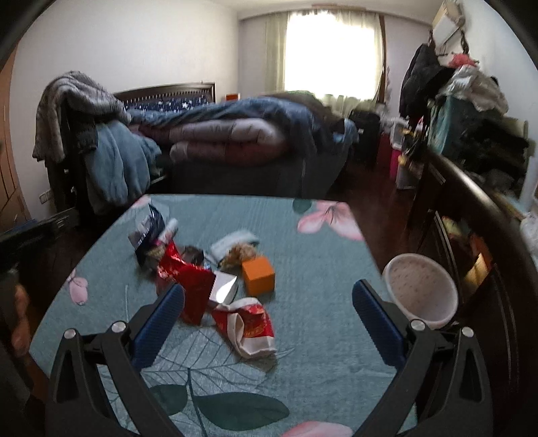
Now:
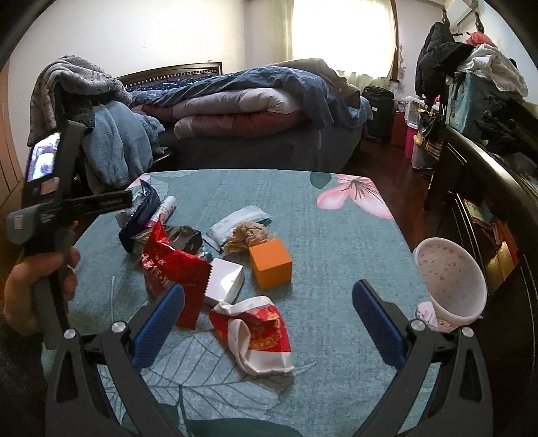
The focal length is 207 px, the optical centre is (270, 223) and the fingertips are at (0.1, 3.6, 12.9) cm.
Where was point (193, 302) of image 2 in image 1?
[199, 303]
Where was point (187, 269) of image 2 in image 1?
[197, 278]
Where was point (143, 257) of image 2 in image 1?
[157, 269]
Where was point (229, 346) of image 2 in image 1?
[228, 335]
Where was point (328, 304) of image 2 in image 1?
[304, 306]
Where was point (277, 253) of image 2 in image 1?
[263, 267]
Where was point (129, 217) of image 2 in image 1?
[142, 237]
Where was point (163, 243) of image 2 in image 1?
[176, 258]
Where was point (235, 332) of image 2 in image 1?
[233, 323]
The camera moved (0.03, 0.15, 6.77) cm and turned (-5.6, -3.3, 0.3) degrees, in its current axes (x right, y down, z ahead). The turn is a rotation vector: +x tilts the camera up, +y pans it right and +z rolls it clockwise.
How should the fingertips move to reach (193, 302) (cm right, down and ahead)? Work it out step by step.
Same point in image 1: (199, 303)
Lens distortion: too large to triangulate
Estimated depth ≈ 16.7 cm
Right of the camera ≈ -6.9 cm
Down from the camera ≈ 7.1 cm
From the fingertips = (right, down, depth) - fingertips = (-6.9, 7.1, 16.7) - (0.1, 3.6, 12.9) = (-7.0, 3.5, 3.8) cm
Is that point where the fingertips would close? no
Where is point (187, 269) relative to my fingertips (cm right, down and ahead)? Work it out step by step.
Same point in image 1: (197, 278)
Lens distortion: small
Without the rotation = (197, 278) rotated by (5.6, 3.3, -0.3) degrees = (212, 256)
Disparity in x = 212 - 187 = 25 px
Pixels from centre = 212 - 270 = -58 px
Depth = (focal length × move right - pixels from centre × move ahead) / disparity = (207 × 0.03 - (-58) × 6.77) / 25 = (6.21 - (-392.66)) / 25 = 398.87 / 25 = 16.0 cm
Right of the camera ≈ -6.9 cm
Down from the camera ≈ 3.8 cm
From the fingertips = (right, down, depth) - fingertips = (-6.9, 3.8, 16.0) - (0.1, 3.6, 12.9) = (-7.0, 0.2, 3.1) cm
Is that point where the fingertips would close? no
